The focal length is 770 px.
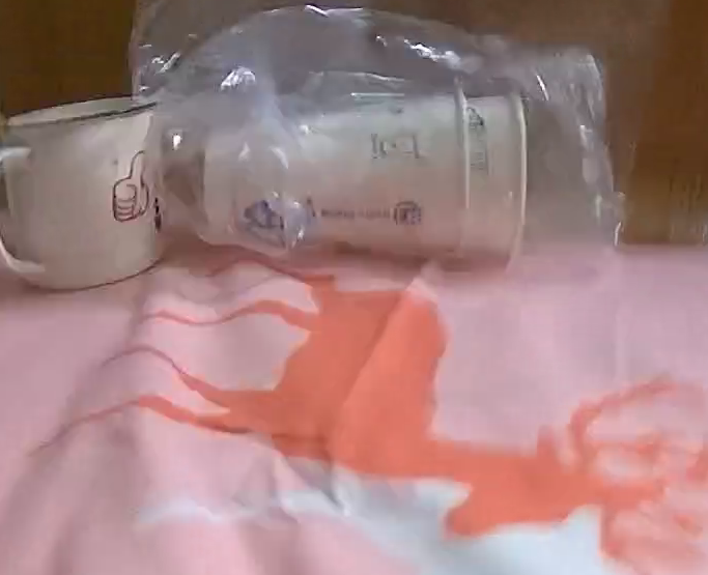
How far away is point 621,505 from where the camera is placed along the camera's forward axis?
0.182 metres

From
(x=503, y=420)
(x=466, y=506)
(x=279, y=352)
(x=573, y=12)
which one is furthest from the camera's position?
(x=573, y=12)

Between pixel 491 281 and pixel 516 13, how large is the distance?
0.149 metres

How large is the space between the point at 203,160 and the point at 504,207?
0.132 metres

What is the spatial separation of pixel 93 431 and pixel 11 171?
163mm

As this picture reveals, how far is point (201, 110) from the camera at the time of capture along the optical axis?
321 mm

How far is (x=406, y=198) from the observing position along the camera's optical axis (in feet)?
1.093

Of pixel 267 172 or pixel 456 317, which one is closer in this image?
pixel 456 317

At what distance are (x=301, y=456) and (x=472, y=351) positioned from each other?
8.5cm

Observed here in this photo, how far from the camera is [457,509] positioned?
182mm

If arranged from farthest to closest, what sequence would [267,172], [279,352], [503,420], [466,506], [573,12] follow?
[573,12]
[267,172]
[279,352]
[503,420]
[466,506]

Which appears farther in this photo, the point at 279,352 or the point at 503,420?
the point at 279,352

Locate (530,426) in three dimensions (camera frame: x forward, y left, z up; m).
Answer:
(0.218, -0.052, -0.040)

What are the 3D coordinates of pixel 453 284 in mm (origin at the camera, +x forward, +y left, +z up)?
(322, -42, 1)

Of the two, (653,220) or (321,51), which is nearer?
(321,51)

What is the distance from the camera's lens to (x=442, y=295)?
0.310 meters

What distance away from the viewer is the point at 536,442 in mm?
210

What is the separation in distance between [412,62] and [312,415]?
0.620 ft

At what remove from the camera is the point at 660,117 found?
382 mm

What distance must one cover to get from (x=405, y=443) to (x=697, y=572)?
0.285 feet

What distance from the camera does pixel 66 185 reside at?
0.323 metres

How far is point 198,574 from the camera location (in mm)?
154

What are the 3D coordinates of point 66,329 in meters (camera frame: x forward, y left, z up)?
(0.297, 0.117, -0.012)
